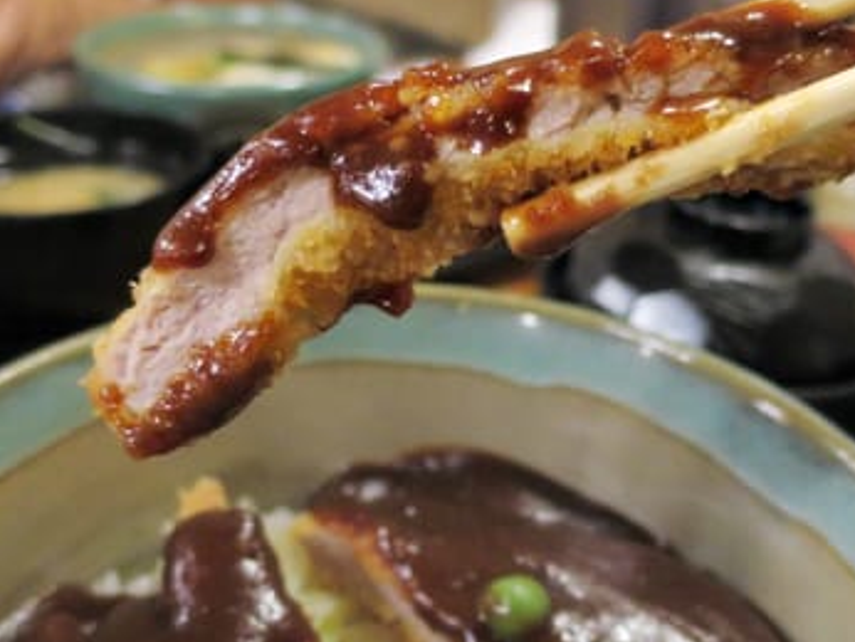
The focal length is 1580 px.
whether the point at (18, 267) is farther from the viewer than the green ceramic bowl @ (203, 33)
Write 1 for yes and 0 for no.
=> 0
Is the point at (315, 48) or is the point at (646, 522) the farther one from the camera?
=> point at (315, 48)
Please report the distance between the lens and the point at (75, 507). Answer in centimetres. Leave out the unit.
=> 43.4
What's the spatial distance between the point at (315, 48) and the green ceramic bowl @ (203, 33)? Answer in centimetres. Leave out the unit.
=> 5.3
